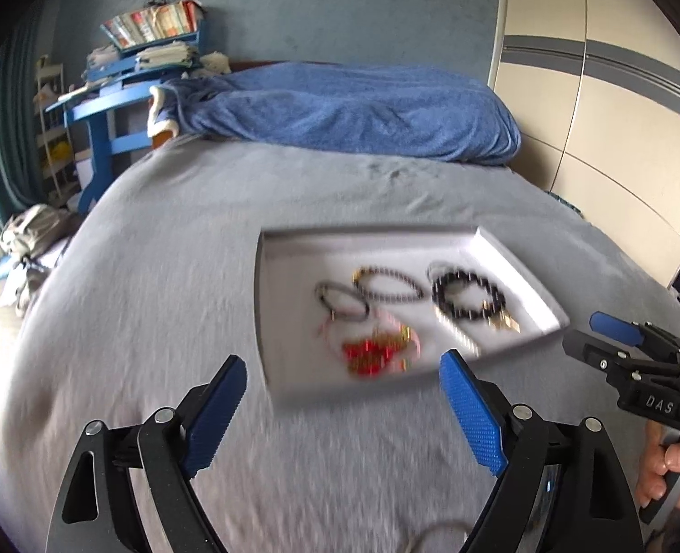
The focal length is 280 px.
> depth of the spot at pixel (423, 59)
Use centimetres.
roughly 135.6 centimetres
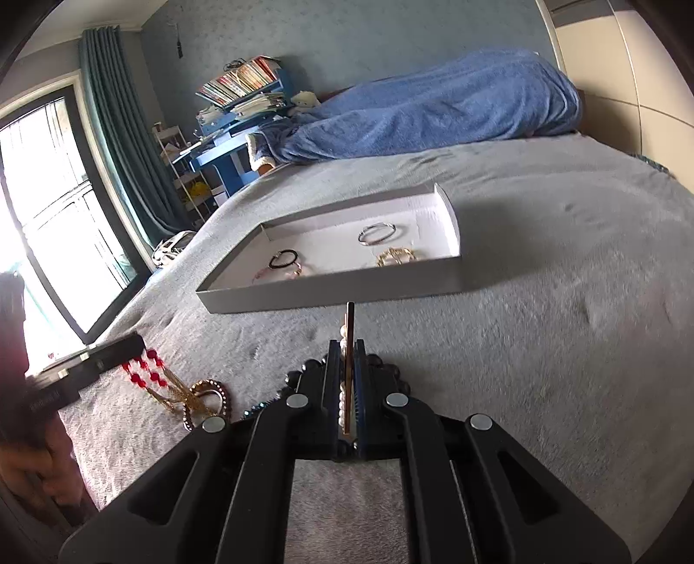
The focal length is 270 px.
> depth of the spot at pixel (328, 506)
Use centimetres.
roughly 10.6 centimetres
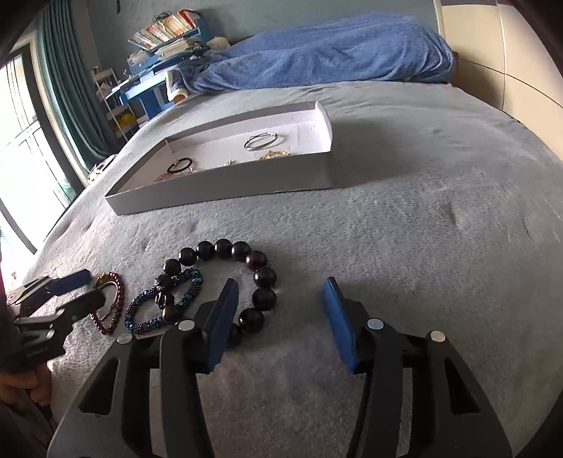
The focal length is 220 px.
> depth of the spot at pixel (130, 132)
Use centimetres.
roughly 165.6 centimetres
